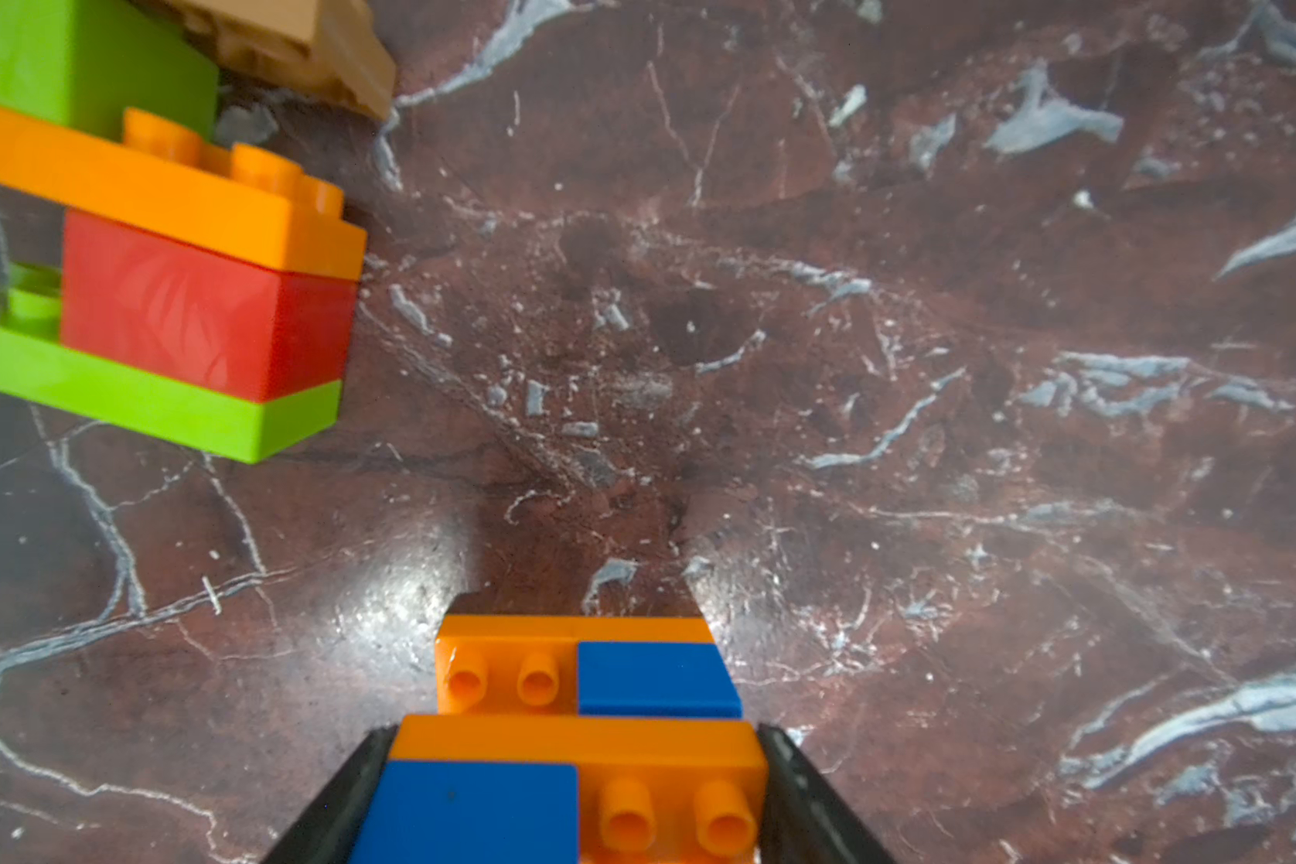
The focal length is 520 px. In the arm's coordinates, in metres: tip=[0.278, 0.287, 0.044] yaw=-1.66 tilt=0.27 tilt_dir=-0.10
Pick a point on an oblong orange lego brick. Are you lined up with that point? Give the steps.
Oblong orange lego brick: at (163, 185)
Spot straight below the gripper: (574, 753)
Error right in the image ≈ -0.060 m
Error up in the image ≈ 0.089 m
Image right, in the arm's axes = (cos(yaw), sin(yaw)) = (cos(-1.66), sin(-1.66)) = (-0.089, -0.996)
Image up, in the arm's axes = (-sin(yaw), cos(yaw)) = (0.996, -0.089)
Move = error right × image right + error up × image up = -0.060 × (-0.089, -0.996) + 0.089 × (0.996, -0.089) = (0.094, 0.052) m
New position = tip + move = (0.278, 0.287) + (0.094, 0.052) = (0.372, 0.339) m
Distance to move = √(0.094² + 0.052²) = 0.107 m
Lined up (within 0.02 m)? 0.107 ≥ 0.02, so no
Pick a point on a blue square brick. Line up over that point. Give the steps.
Blue square brick: at (462, 826)
Spot straight below the gripper: (574, 753)
Error right in the image ≈ -0.016 m
Error up in the image ≈ 0.009 m (measured in the arm's xy plane; from this camera angle, the point appears below the landing spot)
Image right, in the arm's axes = (cos(yaw), sin(yaw)) = (cos(-1.66), sin(-1.66)) = (-0.089, -0.996)
Image up, in the arm's axes = (-sin(yaw), cos(yaw)) = (0.996, -0.089)
Move = error right × image right + error up × image up = -0.016 × (-0.089, -0.996) + 0.009 × (0.996, -0.089) = (0.010, 0.015) m
New position = tip + move = (0.278, 0.287) + (0.010, 0.015) = (0.288, 0.302) m
Distance to move = √(0.010² + 0.015²) = 0.018 m
Lined up before moving (within 0.02 m)? 0.018 < 0.02, so yes
